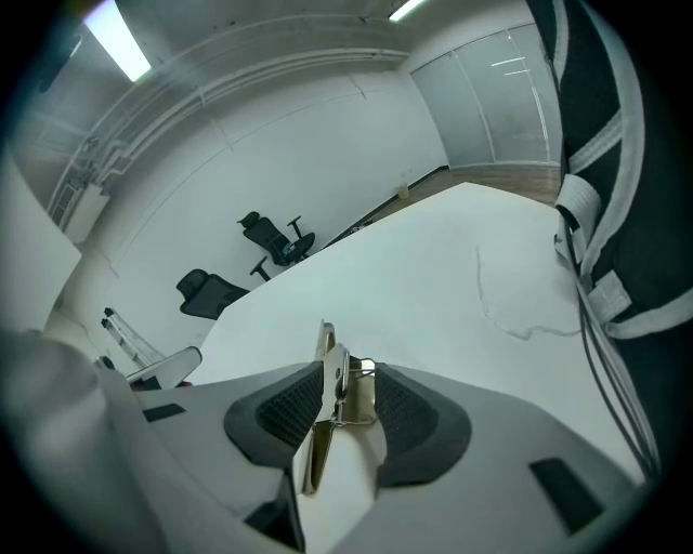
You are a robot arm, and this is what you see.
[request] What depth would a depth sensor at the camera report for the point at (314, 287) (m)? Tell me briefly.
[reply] The range from the camera to the point at (314, 287) is 0.3 m.
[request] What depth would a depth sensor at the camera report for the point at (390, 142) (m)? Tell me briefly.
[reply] The range from the camera to the point at (390, 142) is 2.4 m.
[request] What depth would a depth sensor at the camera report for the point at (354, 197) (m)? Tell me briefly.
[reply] The range from the camera to the point at (354, 197) is 2.5 m.
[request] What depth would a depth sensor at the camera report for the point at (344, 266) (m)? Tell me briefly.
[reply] The range from the camera to the point at (344, 266) is 0.3 m.
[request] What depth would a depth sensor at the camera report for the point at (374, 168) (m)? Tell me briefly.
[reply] The range from the camera to the point at (374, 168) is 2.5 m.
